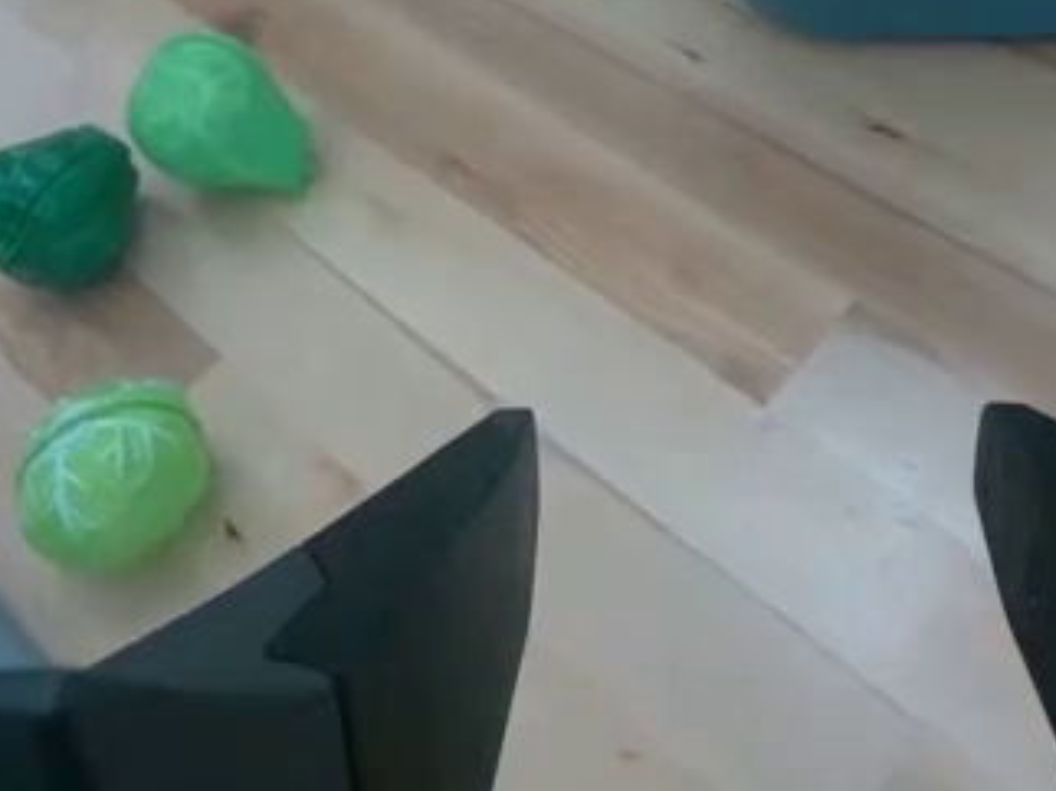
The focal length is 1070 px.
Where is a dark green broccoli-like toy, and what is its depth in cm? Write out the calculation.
Position in the image: (47, 218)
Endpoints: (49, 136), (49, 287)
Size in pixels = 287 - 136 = 151 px
Physical size: about 4.9 cm
Depth = focal length * physical size / size in pixels = 1070 * 4.9 / 151 = 34.7 cm
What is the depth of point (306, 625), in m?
0.06
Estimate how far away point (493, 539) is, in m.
0.09
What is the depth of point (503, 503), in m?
0.09
